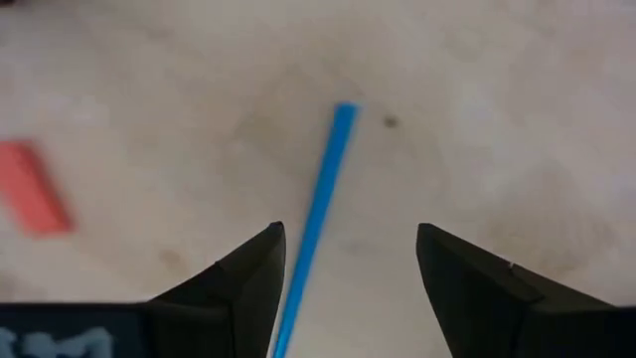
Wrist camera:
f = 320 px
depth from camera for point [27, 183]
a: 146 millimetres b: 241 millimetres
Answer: a
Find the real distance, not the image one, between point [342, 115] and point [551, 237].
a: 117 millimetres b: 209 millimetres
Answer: a
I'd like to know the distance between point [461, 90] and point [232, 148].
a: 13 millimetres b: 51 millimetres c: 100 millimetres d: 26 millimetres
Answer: c
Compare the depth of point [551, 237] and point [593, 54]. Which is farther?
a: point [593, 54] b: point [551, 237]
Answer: b
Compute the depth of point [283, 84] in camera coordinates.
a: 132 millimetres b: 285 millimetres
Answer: a
